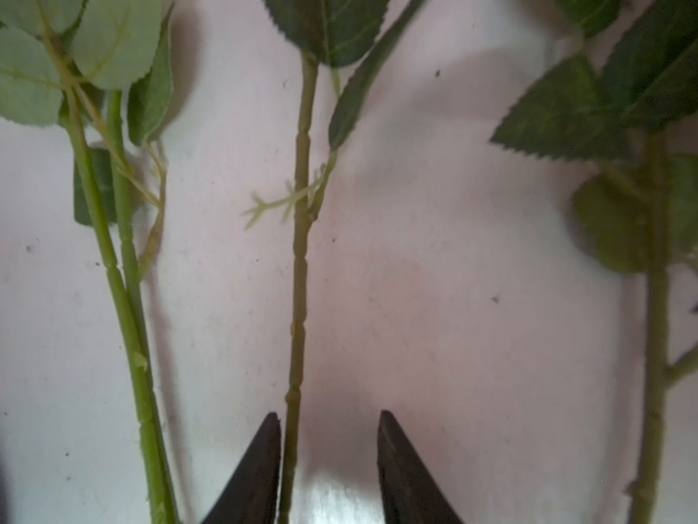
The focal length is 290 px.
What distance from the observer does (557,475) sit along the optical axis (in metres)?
0.093

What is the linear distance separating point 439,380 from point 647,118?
88 mm

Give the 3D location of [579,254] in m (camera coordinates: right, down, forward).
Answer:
(0.070, -0.002, 0.097)

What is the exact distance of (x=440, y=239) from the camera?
4.04 inches

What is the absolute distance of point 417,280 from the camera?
103 mm

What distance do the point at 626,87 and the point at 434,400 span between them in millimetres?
98

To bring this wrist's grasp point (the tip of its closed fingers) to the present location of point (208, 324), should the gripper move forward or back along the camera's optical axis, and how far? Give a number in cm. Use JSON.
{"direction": "forward", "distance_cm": 1.9}

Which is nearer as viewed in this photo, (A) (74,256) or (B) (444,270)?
(B) (444,270)

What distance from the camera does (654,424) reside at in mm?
89

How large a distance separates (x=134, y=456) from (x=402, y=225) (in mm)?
138

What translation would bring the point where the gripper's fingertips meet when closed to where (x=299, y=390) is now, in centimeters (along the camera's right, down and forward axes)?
(-0.9, -0.6, 1.2)

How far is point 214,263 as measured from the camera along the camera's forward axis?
114 millimetres

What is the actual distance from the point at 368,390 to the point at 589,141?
3.47 inches

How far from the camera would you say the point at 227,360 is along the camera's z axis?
4.35 inches

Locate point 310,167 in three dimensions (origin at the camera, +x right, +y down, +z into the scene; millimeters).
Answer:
(-15, -34, 111)

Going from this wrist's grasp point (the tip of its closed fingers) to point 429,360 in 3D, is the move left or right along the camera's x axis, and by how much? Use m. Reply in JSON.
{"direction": "right", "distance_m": 0.036}

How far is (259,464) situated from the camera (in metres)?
0.070

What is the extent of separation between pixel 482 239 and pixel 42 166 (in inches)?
7.92

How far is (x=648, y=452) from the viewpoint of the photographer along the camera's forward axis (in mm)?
89

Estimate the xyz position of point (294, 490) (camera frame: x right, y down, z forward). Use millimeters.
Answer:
(-20, 77, 104)

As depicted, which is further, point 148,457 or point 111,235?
point 111,235

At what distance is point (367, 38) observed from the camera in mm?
87

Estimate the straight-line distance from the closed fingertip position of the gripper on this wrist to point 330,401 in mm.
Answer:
11

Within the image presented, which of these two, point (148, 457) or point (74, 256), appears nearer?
point (148, 457)

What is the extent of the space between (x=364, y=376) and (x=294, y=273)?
4.2cm
